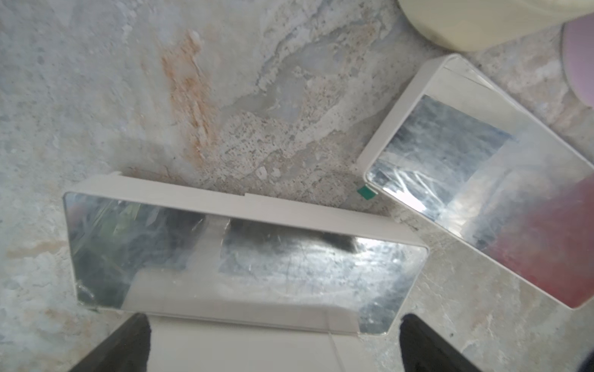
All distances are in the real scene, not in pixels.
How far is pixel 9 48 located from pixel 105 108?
42mm

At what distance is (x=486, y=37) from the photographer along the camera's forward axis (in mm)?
110

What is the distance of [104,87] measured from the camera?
0.11 metres

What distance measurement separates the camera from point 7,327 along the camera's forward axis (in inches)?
5.03

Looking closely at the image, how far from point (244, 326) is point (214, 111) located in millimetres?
101

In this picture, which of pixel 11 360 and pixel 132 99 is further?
pixel 11 360

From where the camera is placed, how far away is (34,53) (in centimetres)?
10.1

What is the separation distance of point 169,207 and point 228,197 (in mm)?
28

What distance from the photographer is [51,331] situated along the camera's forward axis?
132 mm

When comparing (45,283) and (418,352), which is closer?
(418,352)

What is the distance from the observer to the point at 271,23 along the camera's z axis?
0.375 feet

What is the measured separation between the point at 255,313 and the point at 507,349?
0.18 meters

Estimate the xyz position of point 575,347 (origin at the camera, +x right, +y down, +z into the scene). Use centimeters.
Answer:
(19.6, 10.6, 19.7)

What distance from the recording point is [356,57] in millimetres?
124

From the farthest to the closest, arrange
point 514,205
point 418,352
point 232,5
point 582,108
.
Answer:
1. point 582,108
2. point 514,205
3. point 232,5
4. point 418,352

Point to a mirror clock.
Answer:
(236, 259)

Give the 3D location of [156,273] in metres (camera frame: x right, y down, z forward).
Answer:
(-0.063, 0.036, 0.111)

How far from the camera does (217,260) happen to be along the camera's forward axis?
0.368 ft
